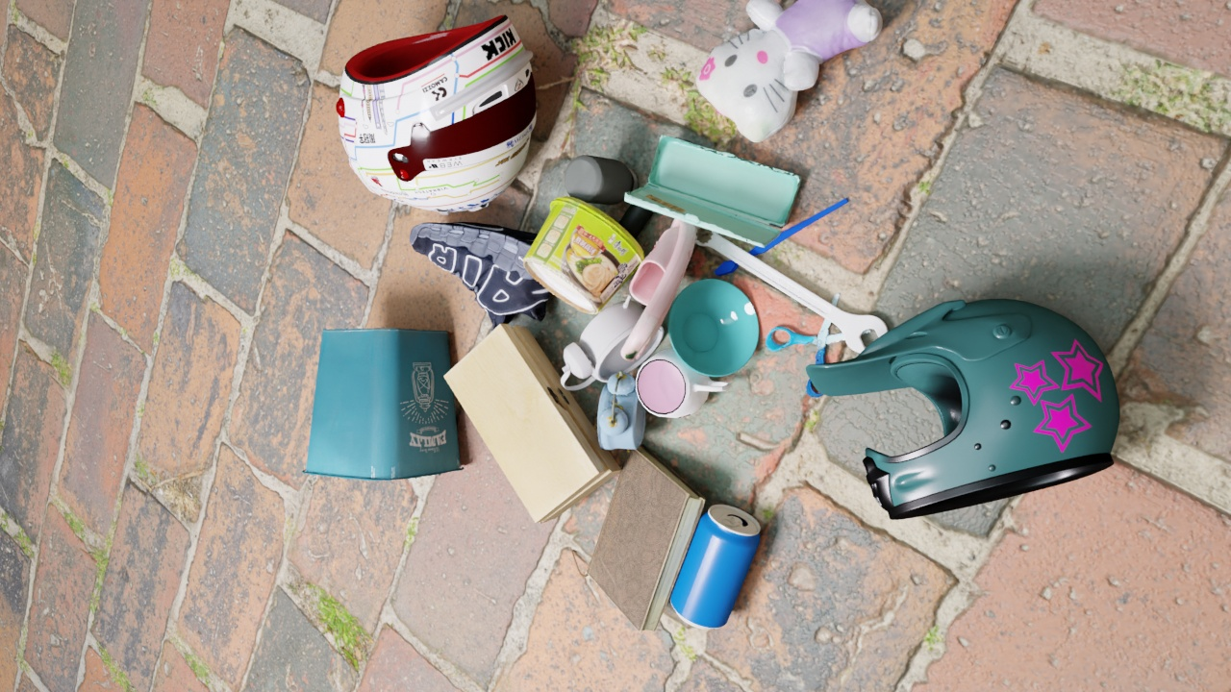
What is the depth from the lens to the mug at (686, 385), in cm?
112.6
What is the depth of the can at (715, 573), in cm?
112.8
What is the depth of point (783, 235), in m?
1.071
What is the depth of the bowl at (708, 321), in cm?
110.6
